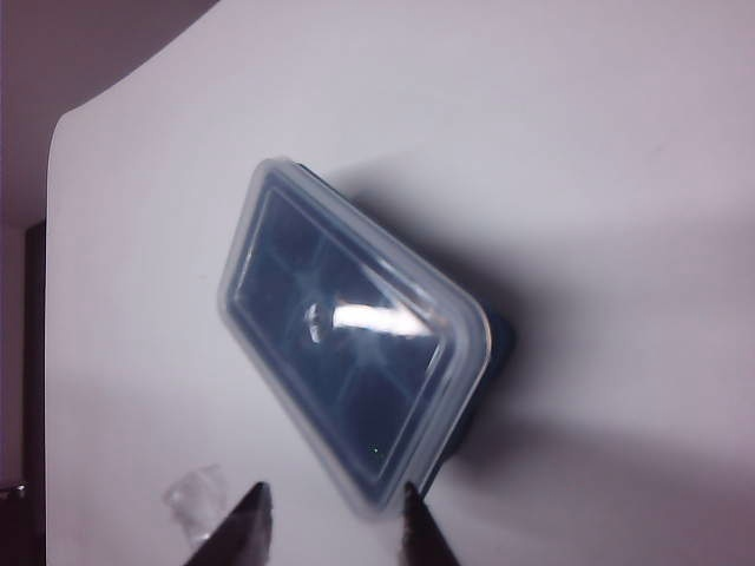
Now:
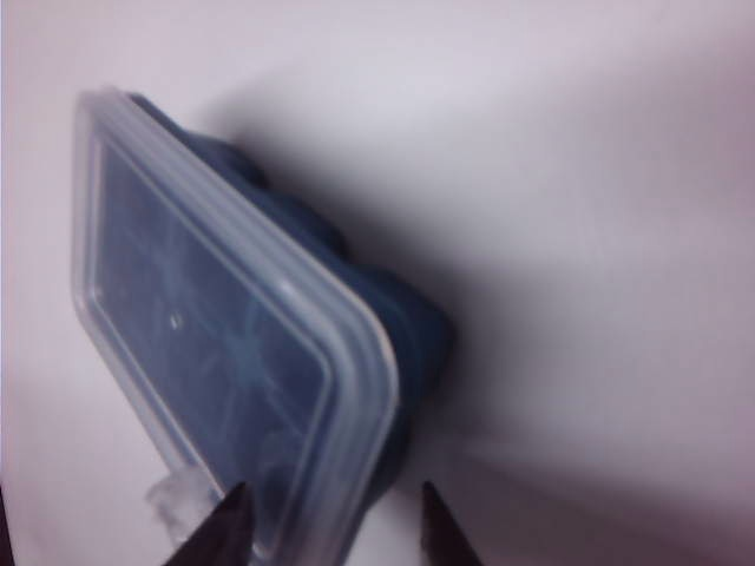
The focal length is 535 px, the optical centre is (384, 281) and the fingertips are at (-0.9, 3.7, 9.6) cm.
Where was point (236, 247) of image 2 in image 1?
[377, 258]
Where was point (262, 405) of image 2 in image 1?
[377, 376]
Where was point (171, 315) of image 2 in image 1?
[305, 314]
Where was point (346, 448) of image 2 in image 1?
[446, 400]
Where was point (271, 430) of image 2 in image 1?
[383, 393]
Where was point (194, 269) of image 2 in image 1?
[328, 281]
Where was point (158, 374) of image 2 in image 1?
[289, 356]
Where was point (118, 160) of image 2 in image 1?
[282, 203]
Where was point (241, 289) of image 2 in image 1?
[373, 290]
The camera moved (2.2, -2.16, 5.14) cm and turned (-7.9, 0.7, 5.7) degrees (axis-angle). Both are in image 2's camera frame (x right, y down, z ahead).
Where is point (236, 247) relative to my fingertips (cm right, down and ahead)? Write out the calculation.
Same point in image 1: (377, 258)
Lens distortion: small
Without the rotation = (377, 258) rotated by (7.9, -0.7, -5.7) degrees = (364, 184)
Disparity in x = 364 − 236 = 128 px
Pixels from centre = 364 − 384 = -20 px
Depth = (focal length × move right − pixels from centre × move ahead) ÷ disparity = (535 × 2.2 − (-20) × 5.14) ÷ 128 = (1177 − (-102.8)) ÷ 128 = 1279.8 ÷ 128 = 10.0 cm
Right of the camera = (x − centre x) × depth ÷ focal length = (236 − 384) × 10.0 ÷ 535 = -2.8 cm
Down from the camera = (y − centre y) × depth ÷ focal length = (247 − 281) × 10.0 ÷ 535 = -0.6 cm
From the fingertips = (right, down, depth) − fingertips = (-2.8, -0.6, 10.0) − (-0.9, 3.7, 9.6) = (-1.9, -4.3, 0.4) cm
If I closed now, would that point be between the fingertips? no
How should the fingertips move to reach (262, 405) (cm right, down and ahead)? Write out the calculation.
Same point in image 1: (377, 376)
Lens distortion: small
Without the rotation = (377, 376) rotated by (7.9, -0.7, -5.7) degrees = (376, 302)
Disparity in x = 376 − 262 = 114 px
Pixels from centre = 376 − 384 = -8 px
Depth = (focal length × move right − pixels from centre × move ahead) ÷ disparity = (535 × 2.2 − (-8) × 5.14) ÷ 114 = (1177 − (-41.12)) ÷ 114 = 1218.12 ÷ 114 = 10.7 cm
Right of the camera = (x − centre x) × depth ÷ focal length = (262 − 384) × 10.7 ÷ 535 = -2.4 cm
Down from the camera = (y − centre y) × depth ÷ focal length = (405 − 281) × 10.7 ÷ 535 = 2.5 cm
From the fingertips = (right, down, depth) − fingertips = (-2.4, 2.5, 10.7) − (-0.9, 3.7, 9.6) = (-1.5, -1.2, 1.1) cm
If I closed now, would that point be between the fingertips? no
